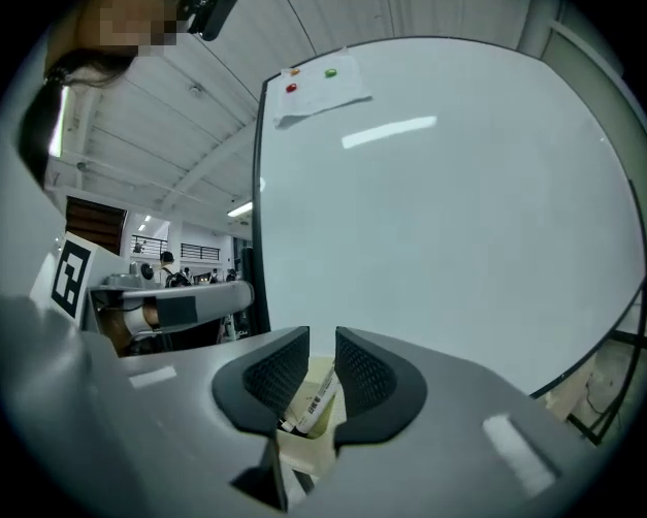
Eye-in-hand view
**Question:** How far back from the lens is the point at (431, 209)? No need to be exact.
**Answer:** Close to 159 millimeters.

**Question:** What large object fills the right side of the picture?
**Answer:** Whiteboard

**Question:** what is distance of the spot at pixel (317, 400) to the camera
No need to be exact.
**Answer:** Approximately 134 millimeters.

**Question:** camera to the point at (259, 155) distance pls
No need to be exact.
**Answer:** Maybe 258 millimeters.

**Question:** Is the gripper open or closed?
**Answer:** The gripper is open, with a gap between its two jaws.

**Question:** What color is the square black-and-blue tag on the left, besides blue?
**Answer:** White

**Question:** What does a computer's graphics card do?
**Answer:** It processes and renders images so they can be shown on a display.

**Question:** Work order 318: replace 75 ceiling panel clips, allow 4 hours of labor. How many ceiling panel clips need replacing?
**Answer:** 75 clips

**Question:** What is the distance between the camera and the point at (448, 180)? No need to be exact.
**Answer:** About 152 millimeters from the camera.

